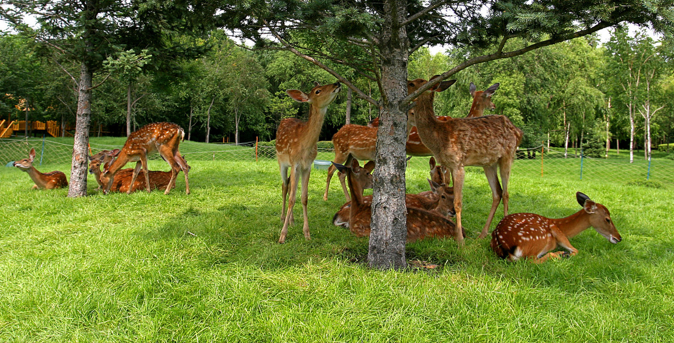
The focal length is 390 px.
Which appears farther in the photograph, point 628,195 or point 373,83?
point 373,83

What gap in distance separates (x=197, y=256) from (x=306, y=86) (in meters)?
37.5

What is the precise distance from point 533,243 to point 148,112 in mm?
33602

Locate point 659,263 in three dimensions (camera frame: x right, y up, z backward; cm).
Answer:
(329, -94, -396)

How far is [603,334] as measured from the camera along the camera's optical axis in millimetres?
2586

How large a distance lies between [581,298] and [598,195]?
619cm

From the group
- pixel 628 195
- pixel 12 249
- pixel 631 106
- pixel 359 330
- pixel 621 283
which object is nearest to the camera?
pixel 359 330

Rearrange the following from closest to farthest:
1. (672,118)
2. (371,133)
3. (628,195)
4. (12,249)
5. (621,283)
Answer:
(621,283) → (12,249) → (371,133) → (628,195) → (672,118)

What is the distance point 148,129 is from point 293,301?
23.3 feet

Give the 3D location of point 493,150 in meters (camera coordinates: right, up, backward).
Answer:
(2.12, 0.28, -5.25)

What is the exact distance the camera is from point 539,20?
269 centimetres

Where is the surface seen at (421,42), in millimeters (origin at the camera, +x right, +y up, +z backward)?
(1058, 1618, -4852)

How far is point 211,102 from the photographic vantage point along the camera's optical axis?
3547 centimetres

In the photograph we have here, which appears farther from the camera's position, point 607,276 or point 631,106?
point 631,106

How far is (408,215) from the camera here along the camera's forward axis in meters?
4.84

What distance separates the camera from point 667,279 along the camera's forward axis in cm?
353

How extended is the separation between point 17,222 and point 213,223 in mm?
2749

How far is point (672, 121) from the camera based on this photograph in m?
41.1

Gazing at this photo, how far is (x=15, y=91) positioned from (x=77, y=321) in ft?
83.9

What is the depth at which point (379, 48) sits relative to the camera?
387 cm

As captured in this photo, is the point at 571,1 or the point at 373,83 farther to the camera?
the point at 373,83

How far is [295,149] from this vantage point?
5.09m

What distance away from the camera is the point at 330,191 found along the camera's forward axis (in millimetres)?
8422
